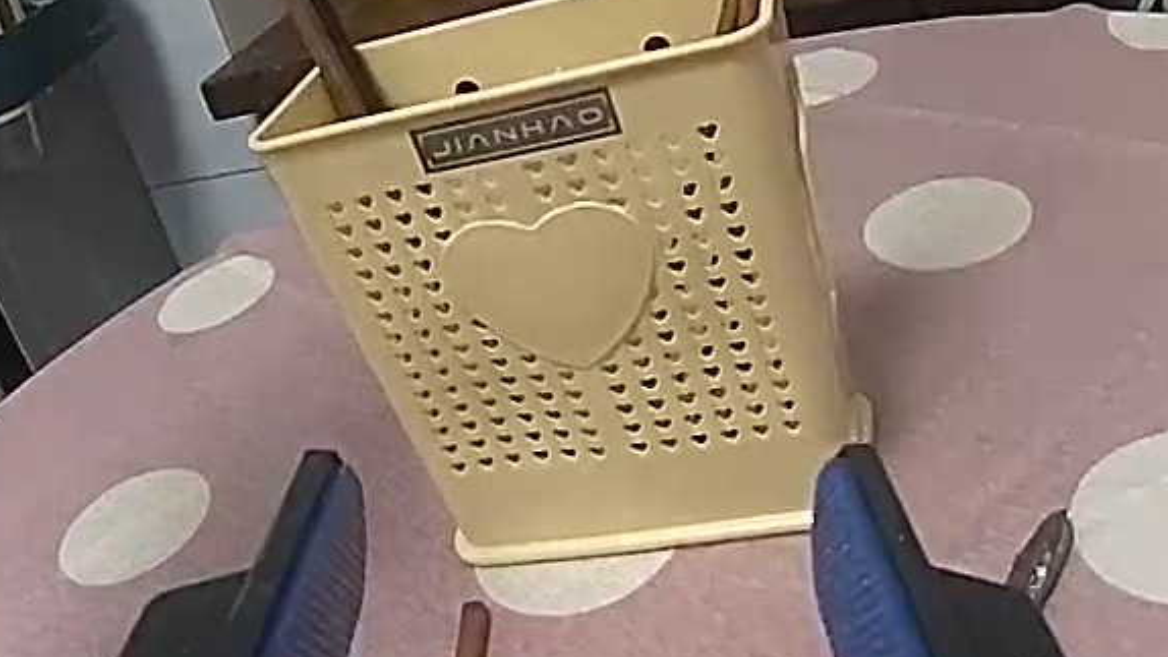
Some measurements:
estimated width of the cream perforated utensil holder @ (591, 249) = 131 millimeters
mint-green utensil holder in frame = no
